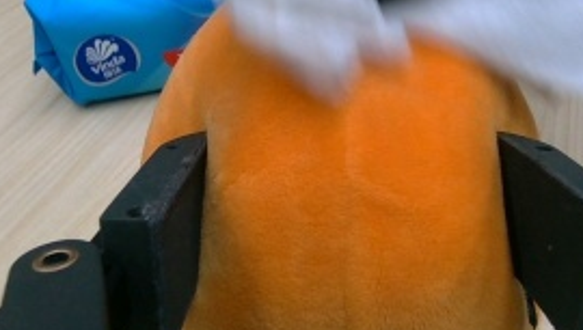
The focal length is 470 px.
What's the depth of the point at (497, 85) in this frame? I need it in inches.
3.5 in
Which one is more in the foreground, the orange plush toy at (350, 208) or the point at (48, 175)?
the orange plush toy at (350, 208)
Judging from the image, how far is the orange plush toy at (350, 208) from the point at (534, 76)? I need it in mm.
54 mm
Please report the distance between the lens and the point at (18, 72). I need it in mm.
328 mm
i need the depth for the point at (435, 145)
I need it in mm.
77 mm
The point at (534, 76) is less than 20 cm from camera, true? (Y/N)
Y
